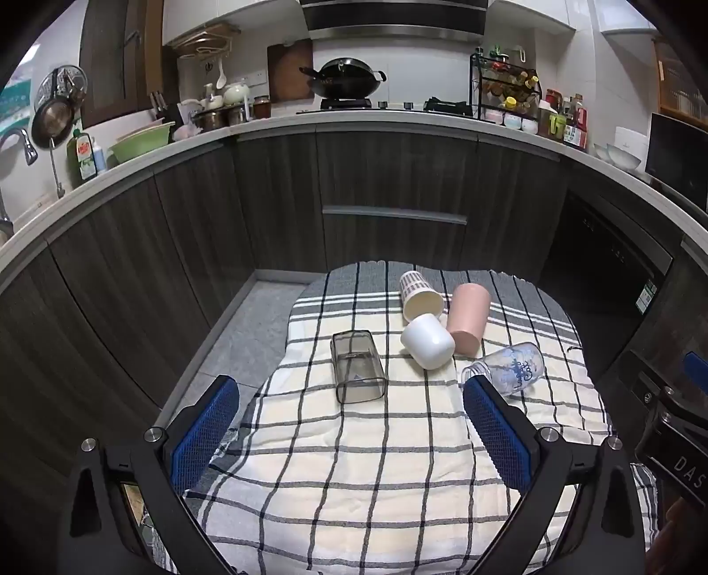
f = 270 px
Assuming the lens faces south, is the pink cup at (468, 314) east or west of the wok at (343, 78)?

west

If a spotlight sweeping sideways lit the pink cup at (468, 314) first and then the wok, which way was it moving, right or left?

left

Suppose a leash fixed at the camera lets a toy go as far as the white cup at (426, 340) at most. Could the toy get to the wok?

no

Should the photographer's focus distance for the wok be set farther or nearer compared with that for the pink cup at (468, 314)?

farther

